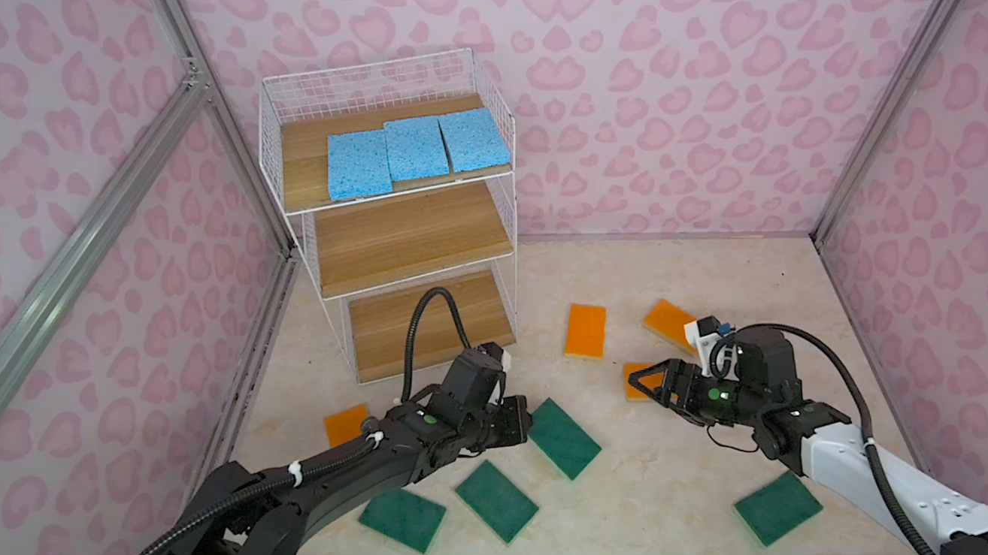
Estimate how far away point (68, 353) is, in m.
0.71
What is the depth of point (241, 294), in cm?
112.0
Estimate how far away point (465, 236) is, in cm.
89.2
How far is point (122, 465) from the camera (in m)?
0.79
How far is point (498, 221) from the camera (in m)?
0.90
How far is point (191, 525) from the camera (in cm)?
40.6
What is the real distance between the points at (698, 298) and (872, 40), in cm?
52.6
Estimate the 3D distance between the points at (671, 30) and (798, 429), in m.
0.67
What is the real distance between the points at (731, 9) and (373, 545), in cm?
100.2
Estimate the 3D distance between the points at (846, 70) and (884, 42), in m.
0.07
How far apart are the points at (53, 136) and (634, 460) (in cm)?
91.2
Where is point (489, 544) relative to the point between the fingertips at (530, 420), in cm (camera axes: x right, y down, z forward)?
-6.1, 17.4, -3.8
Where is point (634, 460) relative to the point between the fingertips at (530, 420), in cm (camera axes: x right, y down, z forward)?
17.0, 7.5, 4.1
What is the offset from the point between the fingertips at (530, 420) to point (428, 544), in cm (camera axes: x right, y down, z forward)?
-15.0, 16.8, -5.0
